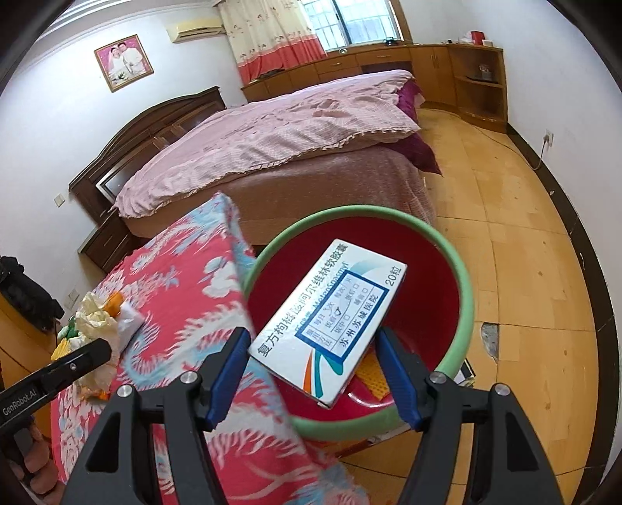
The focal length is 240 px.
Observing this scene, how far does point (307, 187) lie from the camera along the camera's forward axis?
0.657m

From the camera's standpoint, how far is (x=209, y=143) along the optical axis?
52.98 inches

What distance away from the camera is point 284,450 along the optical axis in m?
0.115

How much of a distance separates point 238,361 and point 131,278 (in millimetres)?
374

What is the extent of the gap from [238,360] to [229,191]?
31.29 inches

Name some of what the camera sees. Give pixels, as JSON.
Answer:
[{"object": "paper ball", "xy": [94, 322]}]

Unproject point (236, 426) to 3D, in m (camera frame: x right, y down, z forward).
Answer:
(-0.052, 0.108, 0.132)

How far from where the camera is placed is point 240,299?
0.212m

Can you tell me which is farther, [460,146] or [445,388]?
[460,146]

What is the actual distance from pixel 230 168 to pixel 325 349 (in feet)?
2.731

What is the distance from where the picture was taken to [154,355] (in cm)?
19.9

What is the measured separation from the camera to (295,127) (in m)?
0.662

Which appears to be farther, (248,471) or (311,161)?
(311,161)

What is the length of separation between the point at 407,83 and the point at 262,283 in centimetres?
180.0

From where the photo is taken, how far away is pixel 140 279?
318 millimetres

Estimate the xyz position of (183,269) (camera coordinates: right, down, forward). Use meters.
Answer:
(-0.170, -0.001, 0.283)

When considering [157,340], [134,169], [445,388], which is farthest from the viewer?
[134,169]

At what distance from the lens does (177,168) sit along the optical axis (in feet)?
3.486
